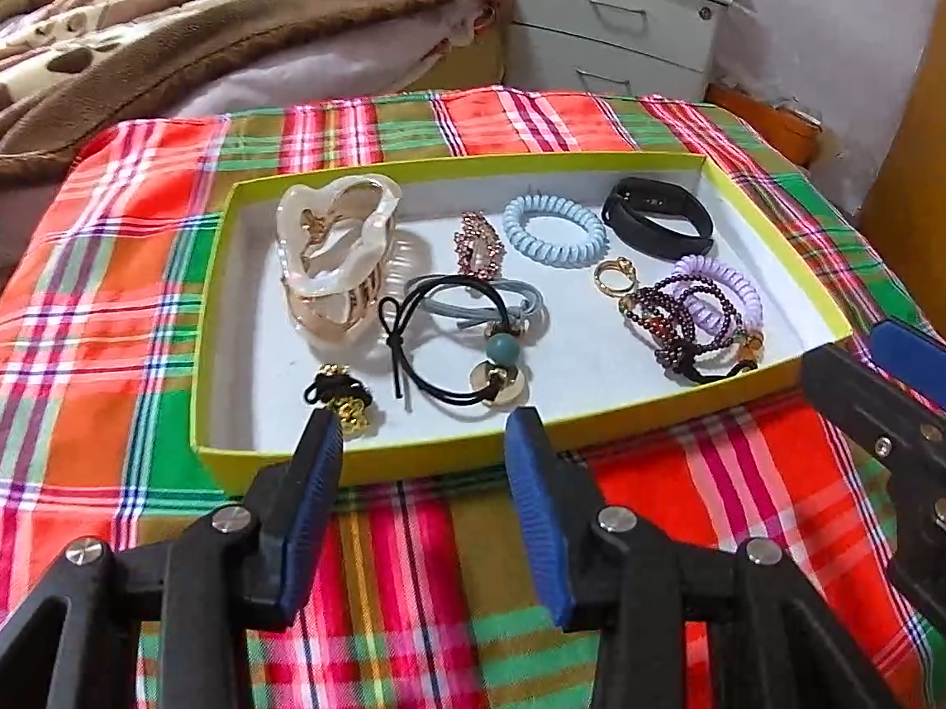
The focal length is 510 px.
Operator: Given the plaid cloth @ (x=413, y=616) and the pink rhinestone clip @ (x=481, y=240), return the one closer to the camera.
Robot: It's the plaid cloth.
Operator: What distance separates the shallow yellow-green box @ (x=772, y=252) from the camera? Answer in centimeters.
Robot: Somewhere near 22.8 cm.
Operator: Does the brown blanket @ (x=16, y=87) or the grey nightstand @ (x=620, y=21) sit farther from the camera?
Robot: The grey nightstand sits farther back.
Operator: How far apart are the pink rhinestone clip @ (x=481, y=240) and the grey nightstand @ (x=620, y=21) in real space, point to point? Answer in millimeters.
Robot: My estimate is 754 mm.
